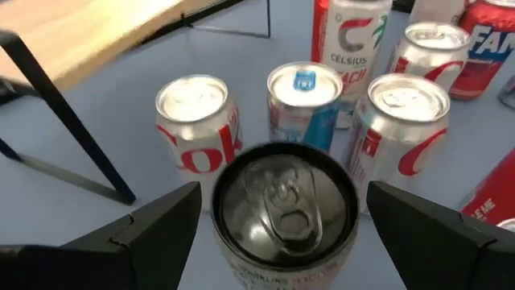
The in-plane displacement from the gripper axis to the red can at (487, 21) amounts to 24.1 cm to the right and 8.9 cm up.
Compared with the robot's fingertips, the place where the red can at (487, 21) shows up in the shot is higher.
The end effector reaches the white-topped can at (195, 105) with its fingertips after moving 5.3 cm to the left, 2.2 cm up and 7.8 cm forward.
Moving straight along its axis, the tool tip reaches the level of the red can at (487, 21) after 22.1 cm.
